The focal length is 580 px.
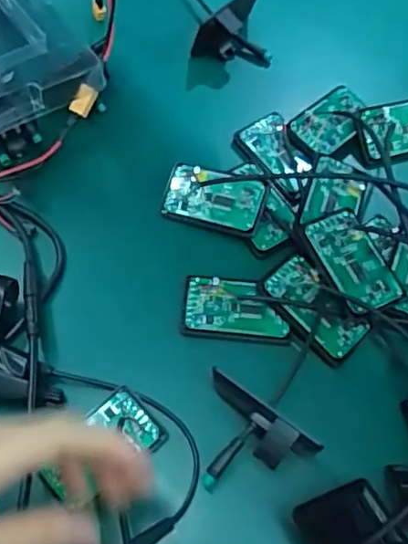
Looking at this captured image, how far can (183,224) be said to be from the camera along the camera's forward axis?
46.8 cm

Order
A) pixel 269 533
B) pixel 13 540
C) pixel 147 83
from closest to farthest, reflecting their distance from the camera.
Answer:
pixel 13 540 → pixel 269 533 → pixel 147 83

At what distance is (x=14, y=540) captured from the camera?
23.8 cm

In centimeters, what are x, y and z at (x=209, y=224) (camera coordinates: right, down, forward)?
(0.4, -3.8, 46.1)

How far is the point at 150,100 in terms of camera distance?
53.6 cm

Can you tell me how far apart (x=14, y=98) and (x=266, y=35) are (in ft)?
0.957

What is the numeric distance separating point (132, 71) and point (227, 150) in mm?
130

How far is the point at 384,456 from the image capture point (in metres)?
0.392

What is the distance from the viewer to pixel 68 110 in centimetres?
48.9

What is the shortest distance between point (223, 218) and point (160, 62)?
19.5 centimetres

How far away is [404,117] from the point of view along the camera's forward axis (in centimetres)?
50.1

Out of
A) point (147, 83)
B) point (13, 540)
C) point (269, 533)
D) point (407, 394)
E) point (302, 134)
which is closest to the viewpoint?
point (13, 540)

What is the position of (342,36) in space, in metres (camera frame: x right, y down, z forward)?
(0.141, -0.240, 0.607)

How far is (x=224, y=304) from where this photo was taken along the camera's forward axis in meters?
0.425

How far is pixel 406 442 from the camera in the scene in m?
0.396

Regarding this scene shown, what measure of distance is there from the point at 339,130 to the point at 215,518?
321 millimetres

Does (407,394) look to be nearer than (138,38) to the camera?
Yes

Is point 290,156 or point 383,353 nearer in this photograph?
point 383,353

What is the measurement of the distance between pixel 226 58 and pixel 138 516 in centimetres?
40.2

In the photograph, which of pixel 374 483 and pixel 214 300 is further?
pixel 214 300

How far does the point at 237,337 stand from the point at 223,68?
0.884 ft

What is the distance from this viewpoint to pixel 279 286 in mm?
423

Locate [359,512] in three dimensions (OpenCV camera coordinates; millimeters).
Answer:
(97, 151, 367)
